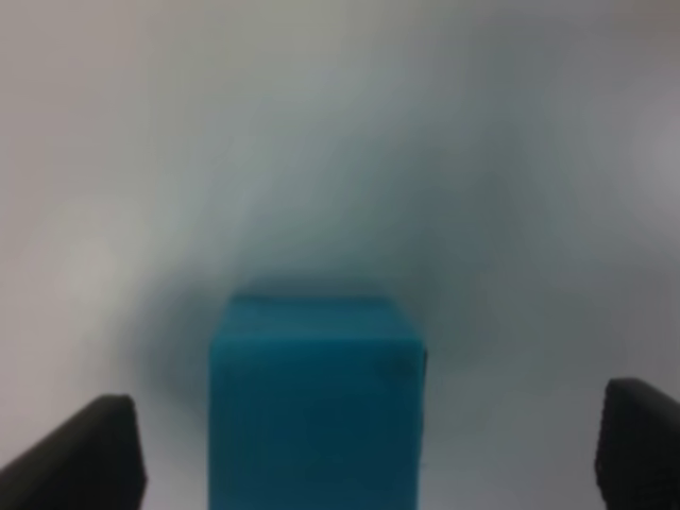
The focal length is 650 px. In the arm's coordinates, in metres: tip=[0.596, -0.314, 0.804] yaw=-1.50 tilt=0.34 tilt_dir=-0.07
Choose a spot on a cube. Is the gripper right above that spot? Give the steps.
Cube: at (313, 409)
Where the gripper would land: (355, 416)
Error right in the image ≈ -0.008 m
Error up in the image ≈ 0.003 m
Image right, in the arm's axes = (cos(yaw), sin(yaw)) = (cos(-1.50), sin(-1.50)) = (0.071, -0.997)
Image up, in the arm's axes = (-sin(yaw), cos(yaw)) = (0.997, 0.071)
Move = error right * image right + error up * image up = -0.008 * (0.071, -0.997) + 0.003 * (0.997, 0.071) = (0.002, 0.008) m
New position = tip + move = (0.596, -0.314) + (0.002, 0.008) = (0.598, -0.306) m
Distance to move = sqrt(0.002^2 + 0.008^2) = 0.008 m
Lined up (within 0.02 m)? 0.008 < 0.02, so yes
